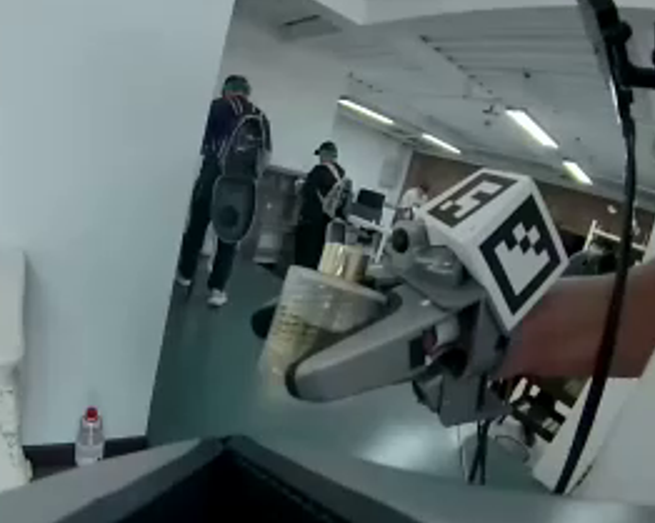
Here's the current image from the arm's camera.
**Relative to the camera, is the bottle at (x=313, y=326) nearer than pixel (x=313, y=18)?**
yes

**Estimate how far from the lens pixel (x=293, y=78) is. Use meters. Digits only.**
2.76

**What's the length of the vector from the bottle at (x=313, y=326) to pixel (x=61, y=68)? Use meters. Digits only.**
0.86

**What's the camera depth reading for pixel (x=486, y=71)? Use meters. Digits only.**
2.85

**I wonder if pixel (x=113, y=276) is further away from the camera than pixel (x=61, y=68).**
yes

